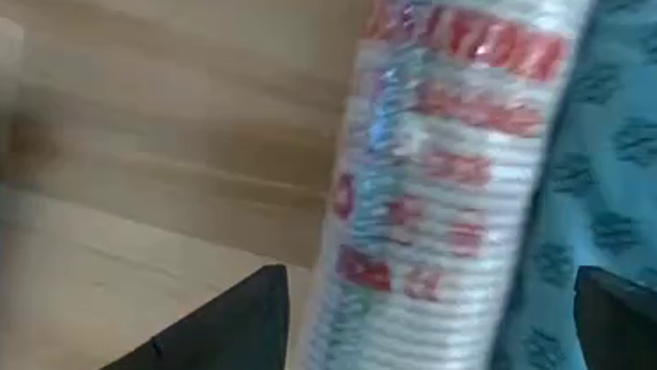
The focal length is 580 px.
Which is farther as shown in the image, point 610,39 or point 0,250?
point 0,250

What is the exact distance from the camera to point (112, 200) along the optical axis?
6.80 inches

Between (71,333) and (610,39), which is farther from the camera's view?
(71,333)

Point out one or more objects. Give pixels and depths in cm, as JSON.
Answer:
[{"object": "white tube", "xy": [464, 154], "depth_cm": 11.5}]

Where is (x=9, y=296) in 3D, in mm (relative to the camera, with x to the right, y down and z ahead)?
(-94, 33, 181)

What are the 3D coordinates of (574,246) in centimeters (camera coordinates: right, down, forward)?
(5.5, 1.4, 12.2)

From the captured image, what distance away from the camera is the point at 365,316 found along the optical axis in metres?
0.125

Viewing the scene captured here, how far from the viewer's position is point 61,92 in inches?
6.58

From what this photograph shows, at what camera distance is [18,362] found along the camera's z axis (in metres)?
0.185

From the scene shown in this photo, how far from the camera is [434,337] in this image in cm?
12.4

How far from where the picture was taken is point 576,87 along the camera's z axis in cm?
12.2

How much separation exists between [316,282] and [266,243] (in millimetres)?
43

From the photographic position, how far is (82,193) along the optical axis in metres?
0.173

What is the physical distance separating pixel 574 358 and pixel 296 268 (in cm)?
8.2

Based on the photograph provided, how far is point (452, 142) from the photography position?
11.5 centimetres

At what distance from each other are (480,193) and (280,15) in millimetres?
77

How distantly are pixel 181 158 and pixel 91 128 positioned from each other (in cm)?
2.6
